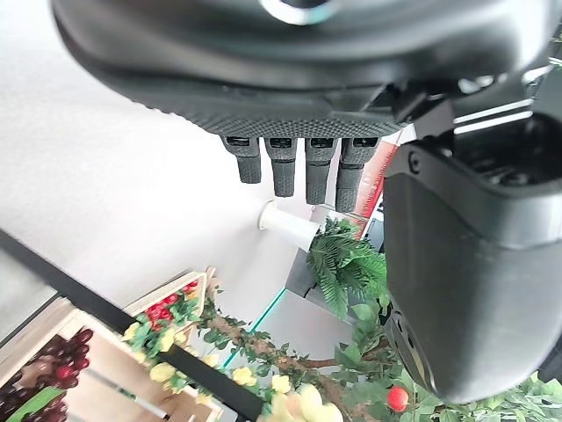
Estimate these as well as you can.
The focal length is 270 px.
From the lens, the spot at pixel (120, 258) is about 0.946 meters away.
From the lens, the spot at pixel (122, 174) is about 0.823 meters away.
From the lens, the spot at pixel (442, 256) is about 0.063 meters away.
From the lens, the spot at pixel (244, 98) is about 0.061 meters away.
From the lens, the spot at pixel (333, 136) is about 0.088 meters away.
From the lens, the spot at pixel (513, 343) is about 0.063 meters away.
